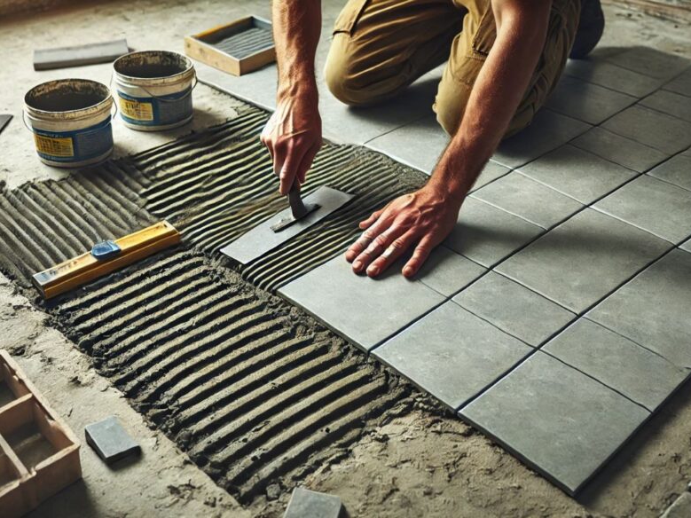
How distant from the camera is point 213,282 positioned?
2.26 metres

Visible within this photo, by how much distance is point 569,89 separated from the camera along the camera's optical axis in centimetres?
336

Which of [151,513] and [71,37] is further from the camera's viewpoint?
[71,37]

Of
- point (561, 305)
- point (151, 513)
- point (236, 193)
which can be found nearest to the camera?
point (151, 513)

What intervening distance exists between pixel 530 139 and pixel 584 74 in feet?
2.45

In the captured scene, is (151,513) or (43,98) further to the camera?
(43,98)

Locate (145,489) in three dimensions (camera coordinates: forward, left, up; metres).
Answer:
(1.66, 0.43, -0.50)

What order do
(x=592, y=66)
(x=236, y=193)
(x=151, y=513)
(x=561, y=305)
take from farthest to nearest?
(x=592, y=66) > (x=236, y=193) > (x=561, y=305) > (x=151, y=513)

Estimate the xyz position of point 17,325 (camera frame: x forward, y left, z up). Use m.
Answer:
(2.08, 0.88, -0.18)

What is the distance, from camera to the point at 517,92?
2233 millimetres

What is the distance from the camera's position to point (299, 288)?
7.26 ft

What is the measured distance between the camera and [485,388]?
74.5 inches

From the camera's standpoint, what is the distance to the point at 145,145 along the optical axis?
115 inches

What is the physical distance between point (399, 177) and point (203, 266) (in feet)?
2.68

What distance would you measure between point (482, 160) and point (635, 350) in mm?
707

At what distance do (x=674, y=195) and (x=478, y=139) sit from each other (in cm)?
85

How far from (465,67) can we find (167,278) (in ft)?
4.32

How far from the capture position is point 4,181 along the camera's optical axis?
105 inches

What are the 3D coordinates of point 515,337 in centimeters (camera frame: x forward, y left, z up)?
(205, -45, -21)

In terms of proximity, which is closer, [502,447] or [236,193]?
[502,447]

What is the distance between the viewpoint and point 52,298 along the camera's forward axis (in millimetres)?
2171

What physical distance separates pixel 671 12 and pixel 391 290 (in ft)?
9.85

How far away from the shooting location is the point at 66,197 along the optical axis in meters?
2.60
